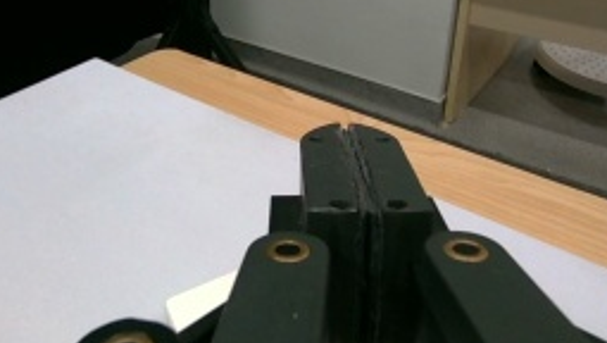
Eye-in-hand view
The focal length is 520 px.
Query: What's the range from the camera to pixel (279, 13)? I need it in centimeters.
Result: About 174.2 cm.
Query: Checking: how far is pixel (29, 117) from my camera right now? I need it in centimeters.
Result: About 48.0 cm.
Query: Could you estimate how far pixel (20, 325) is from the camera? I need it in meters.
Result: About 0.299 m.
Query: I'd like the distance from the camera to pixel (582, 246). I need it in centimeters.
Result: About 36.4 cm.
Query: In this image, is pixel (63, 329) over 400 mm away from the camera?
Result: No.
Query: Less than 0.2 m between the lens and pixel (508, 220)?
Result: No.
